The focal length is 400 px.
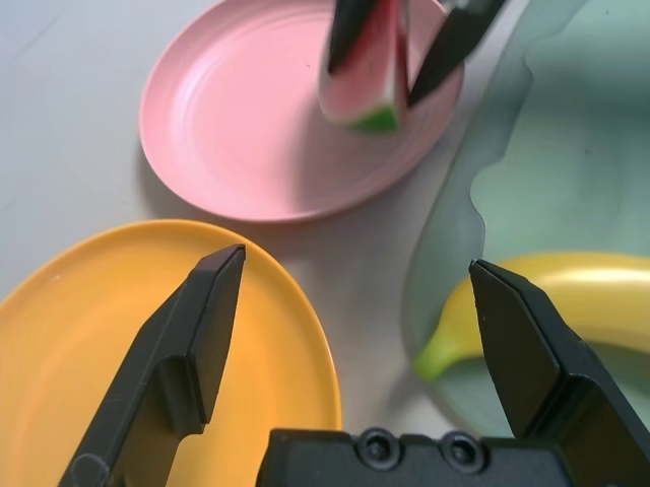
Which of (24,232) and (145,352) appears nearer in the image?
(145,352)

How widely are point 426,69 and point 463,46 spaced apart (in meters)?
0.018

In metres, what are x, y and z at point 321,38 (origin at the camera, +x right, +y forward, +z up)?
(-0.003, 0.281, 0.147)

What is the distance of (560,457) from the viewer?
60mm

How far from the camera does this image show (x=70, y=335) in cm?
22.0

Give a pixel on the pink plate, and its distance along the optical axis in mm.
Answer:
[244,131], 264 mm

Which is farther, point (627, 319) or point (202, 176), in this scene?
point (202, 176)

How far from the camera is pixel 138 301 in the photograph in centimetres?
22.2

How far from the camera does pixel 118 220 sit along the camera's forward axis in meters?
0.251

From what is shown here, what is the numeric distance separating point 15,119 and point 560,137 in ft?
1.280

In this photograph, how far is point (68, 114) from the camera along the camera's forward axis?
309mm

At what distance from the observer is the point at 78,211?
261 millimetres

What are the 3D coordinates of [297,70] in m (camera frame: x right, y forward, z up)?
(-0.019, 0.275, 0.121)

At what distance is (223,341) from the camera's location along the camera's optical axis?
10.4cm

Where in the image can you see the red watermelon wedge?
[364,71]

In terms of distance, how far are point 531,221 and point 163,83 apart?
9.88 inches

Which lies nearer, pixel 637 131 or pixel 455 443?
pixel 455 443

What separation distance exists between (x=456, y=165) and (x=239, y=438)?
0.180m

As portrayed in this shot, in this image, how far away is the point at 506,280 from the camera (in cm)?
10.5
